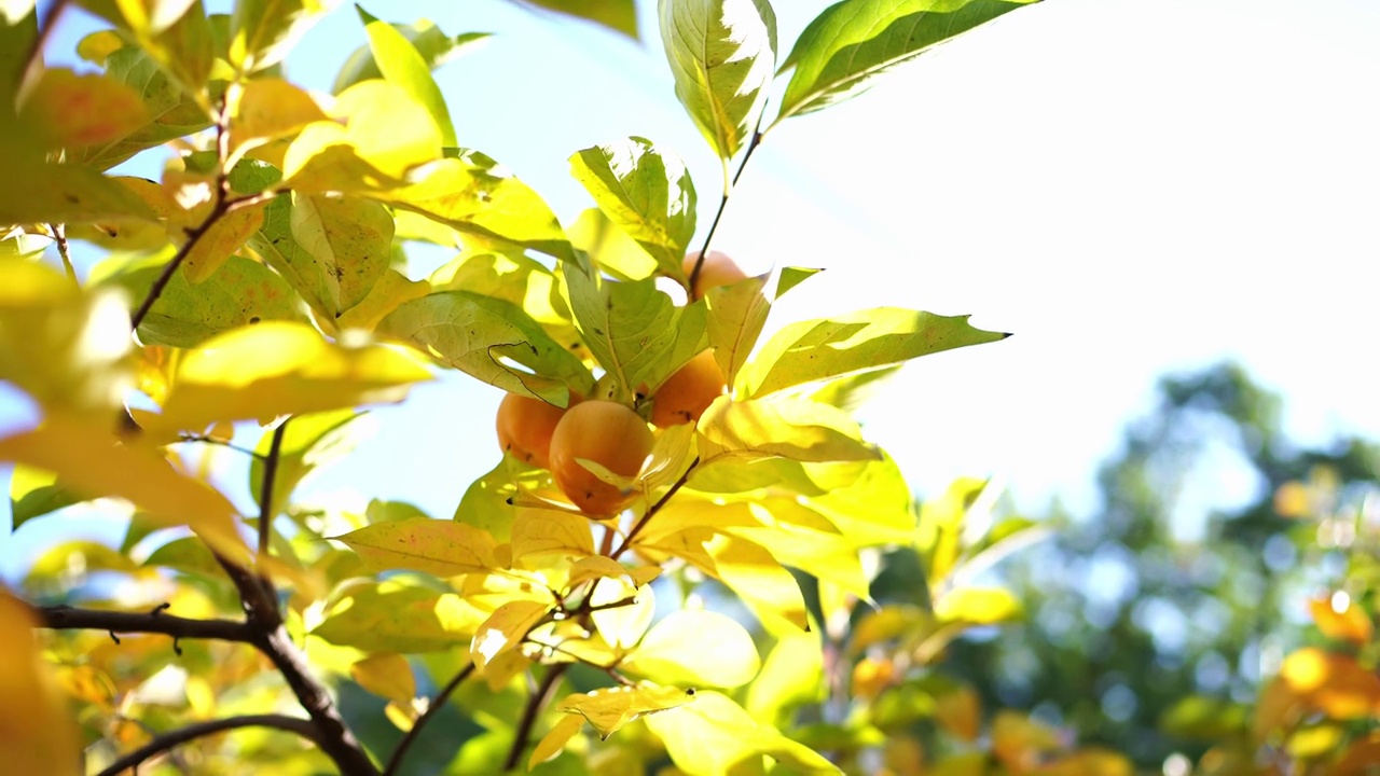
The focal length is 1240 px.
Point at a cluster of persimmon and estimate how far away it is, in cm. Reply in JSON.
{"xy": [612, 420], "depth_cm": 71.9}
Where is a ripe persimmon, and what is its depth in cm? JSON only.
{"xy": [602, 447], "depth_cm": 71.6}
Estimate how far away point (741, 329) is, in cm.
71.2
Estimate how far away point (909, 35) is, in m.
0.761
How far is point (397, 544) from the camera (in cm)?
74.6
